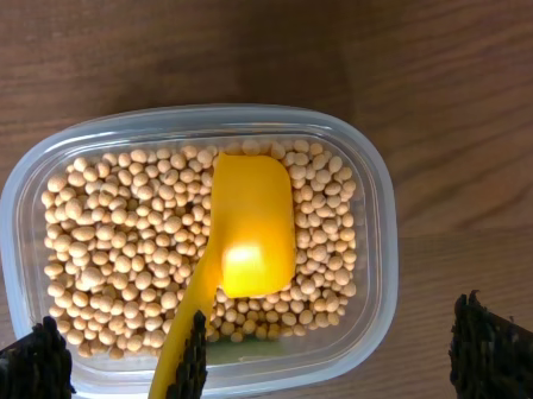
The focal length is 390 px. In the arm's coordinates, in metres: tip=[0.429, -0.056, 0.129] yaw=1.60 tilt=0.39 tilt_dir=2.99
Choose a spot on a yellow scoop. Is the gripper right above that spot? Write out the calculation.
Yellow scoop: at (248, 259)
Going straight down, the gripper lands at: (237, 290)
Offset right in the picture ≈ 0.003 m
Offset up in the picture ≈ 0.014 m
Picture right, in the arm's axes = (cos(yaw), sin(yaw)) = (cos(1.60), sin(1.60)) = (-0.029, 1.000)
Picture up, in the arm's axes = (-sin(yaw), cos(yaw)) = (-1.000, -0.029)
Move = offset right × picture right + offset up × picture up = 0.003 × (-0.029, 1.000) + 0.014 × (-1.000, -0.029) = (-0.014, 0.003) m
Target = tip + move = (0.429, -0.056) + (-0.014, 0.003) = (0.415, -0.053) m
Distance to move = √((-0.014)² + 0.003²) = 0.014 m
Lined up (within 0.02 m)? 0.014 < 0.02, so yes
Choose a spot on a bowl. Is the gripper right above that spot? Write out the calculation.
Bowl: at (254, 367)
Going straight down, the gripper lands at: (237, 290)
Offset right in the picture ≈ 0.007 m
Offset up in the picture ≈ -0.036 m
Picture right, in the arm's axes = (cos(yaw), sin(yaw)) = (cos(1.60), sin(1.60)) = (-0.029, 1.000)
Picture up, in the arm's axes = (-sin(yaw), cos(yaw)) = (-1.000, -0.029)
Move = offset right × picture right + offset up × picture up = 0.007 × (-0.029, 1.000) + (-0.036) × (-1.000, -0.029) = (0.036, 0.008) m
Target = tip + move = (0.429, -0.056) + (0.036, 0.008) = (0.465, -0.048) m
Distance to move = √(0.036² + 0.008²) = 0.037 m
Lined up (within 0.02 m)? 0.037 ≥ 0.02, so no
